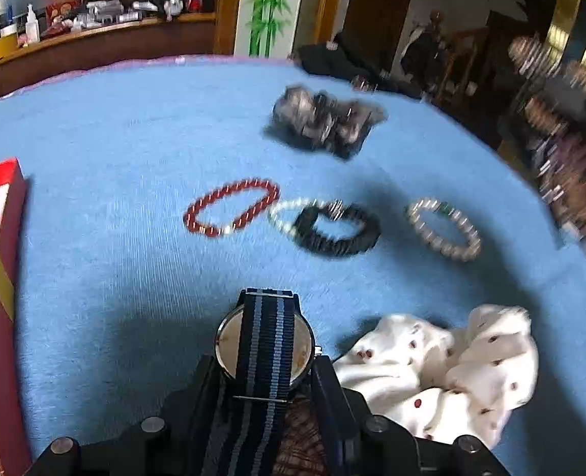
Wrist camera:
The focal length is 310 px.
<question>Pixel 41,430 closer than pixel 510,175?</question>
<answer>yes</answer>
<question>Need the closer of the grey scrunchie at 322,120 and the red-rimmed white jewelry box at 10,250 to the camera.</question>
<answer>the red-rimmed white jewelry box</answer>
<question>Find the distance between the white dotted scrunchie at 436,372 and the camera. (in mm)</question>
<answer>about 116 mm</answer>
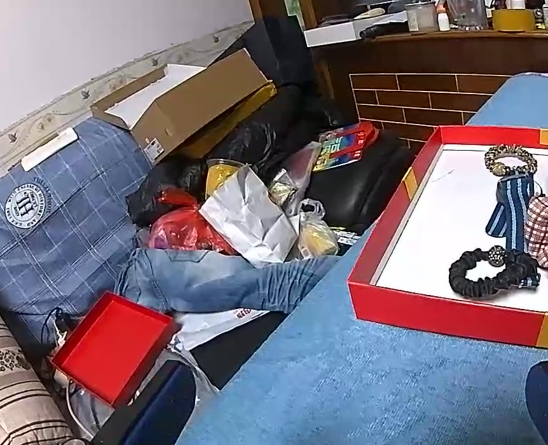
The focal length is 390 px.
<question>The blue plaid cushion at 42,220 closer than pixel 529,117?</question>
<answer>no</answer>
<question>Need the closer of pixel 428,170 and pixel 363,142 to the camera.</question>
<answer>pixel 428,170</answer>
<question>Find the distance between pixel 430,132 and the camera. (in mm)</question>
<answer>about 1042 mm</answer>
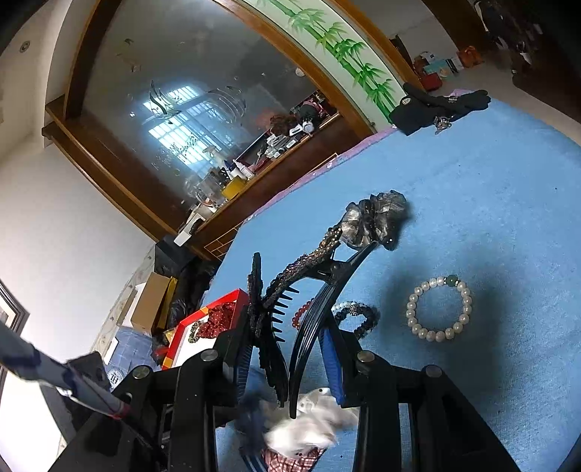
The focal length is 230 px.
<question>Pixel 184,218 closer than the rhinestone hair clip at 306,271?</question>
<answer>no</answer>
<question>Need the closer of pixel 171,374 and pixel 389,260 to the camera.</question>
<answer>pixel 171,374</answer>
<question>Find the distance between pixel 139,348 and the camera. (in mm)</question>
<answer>about 1071 mm</answer>
